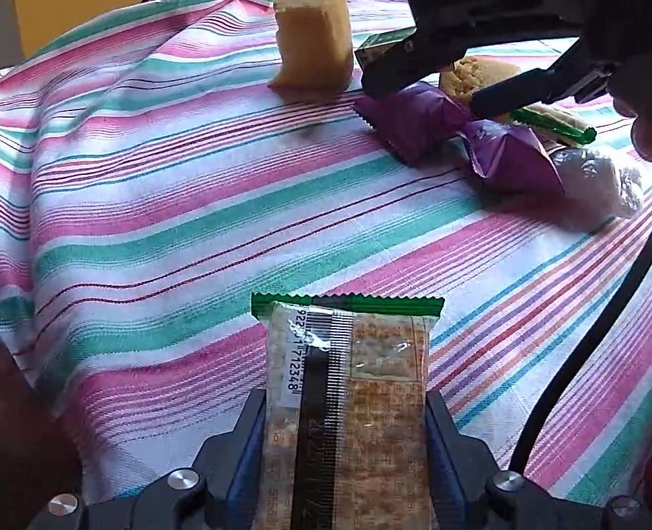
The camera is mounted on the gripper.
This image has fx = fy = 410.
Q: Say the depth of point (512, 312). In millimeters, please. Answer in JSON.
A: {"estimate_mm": 162}
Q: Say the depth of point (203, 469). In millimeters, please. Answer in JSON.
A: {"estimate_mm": 77}
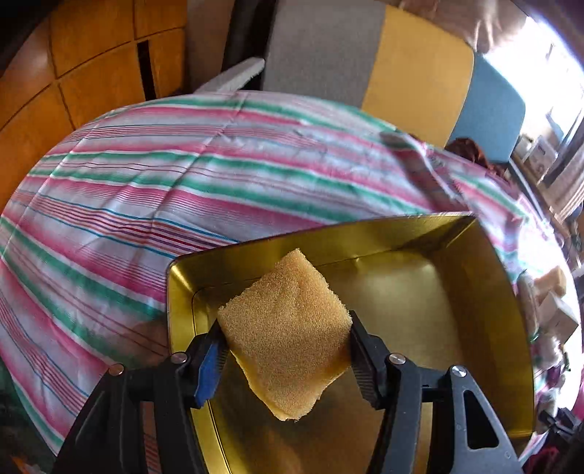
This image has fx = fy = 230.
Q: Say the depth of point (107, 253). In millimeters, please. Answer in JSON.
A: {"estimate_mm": 169}
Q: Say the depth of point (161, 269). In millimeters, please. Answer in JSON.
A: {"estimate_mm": 169}
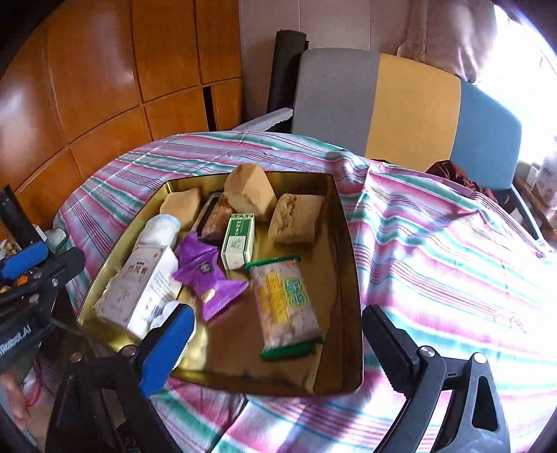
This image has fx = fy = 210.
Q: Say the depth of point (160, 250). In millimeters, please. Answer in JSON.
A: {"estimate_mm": 200}
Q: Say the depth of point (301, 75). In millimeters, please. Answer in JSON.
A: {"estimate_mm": 787}
